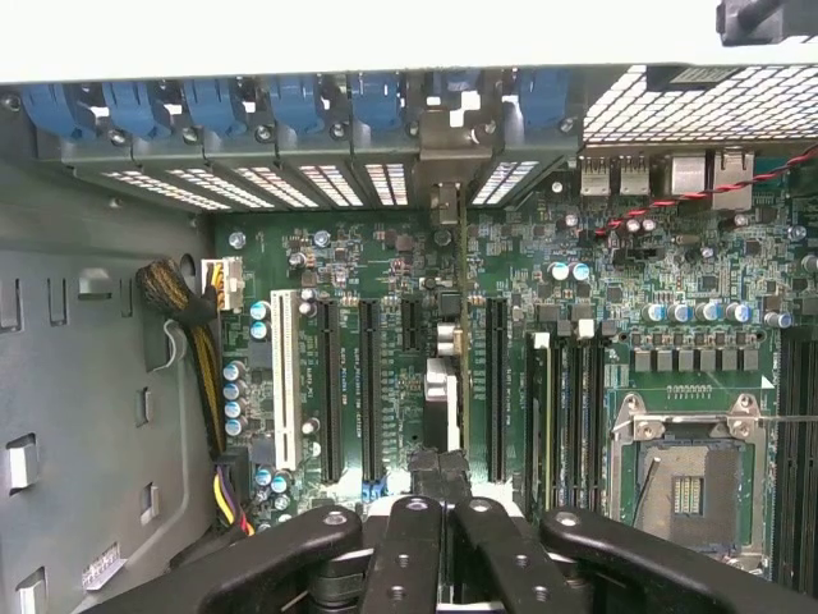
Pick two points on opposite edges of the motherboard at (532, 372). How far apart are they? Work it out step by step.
Physical size ≈ 27.8 cm
Edges: (225, 372), (796, 372)
Size in the image = 796 − 225 = 571 px
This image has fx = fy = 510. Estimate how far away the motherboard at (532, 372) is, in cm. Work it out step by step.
Depth = focal length × physical size ÷ size in the image = 510 × 27.8 ÷ 571 = 24.8 cm
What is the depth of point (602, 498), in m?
0.250
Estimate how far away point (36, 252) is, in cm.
14.0
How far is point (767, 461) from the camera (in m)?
0.248
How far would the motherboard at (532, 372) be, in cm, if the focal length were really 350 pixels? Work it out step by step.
Depth = focal length × physical size ÷ size in the image = 350 × 27.8 ÷ 571 = 17.0 cm
